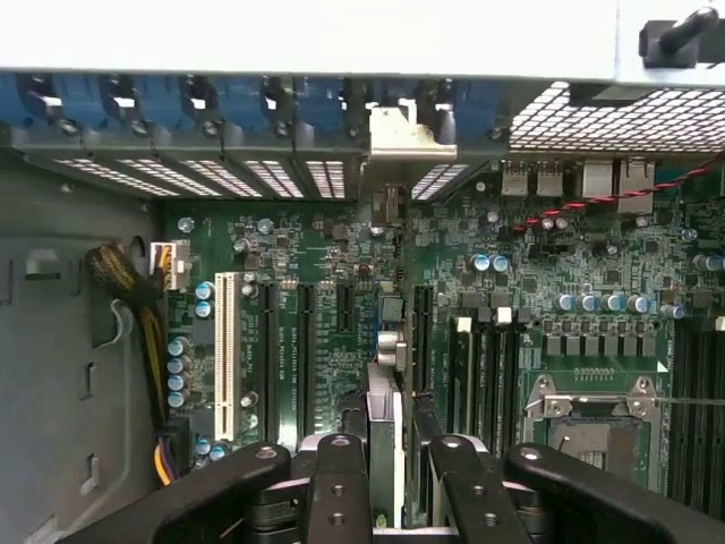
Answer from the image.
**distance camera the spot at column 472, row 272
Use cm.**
It's 23.9cm away.

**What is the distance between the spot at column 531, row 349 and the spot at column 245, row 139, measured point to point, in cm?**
Roughly 18.6cm.

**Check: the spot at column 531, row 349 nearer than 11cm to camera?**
No

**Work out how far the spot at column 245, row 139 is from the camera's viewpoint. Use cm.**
Depth: 12.7cm.

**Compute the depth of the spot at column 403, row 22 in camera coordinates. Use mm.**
Roughly 86mm from the viewpoint.

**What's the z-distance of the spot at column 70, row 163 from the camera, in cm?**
Roughly 14.2cm.

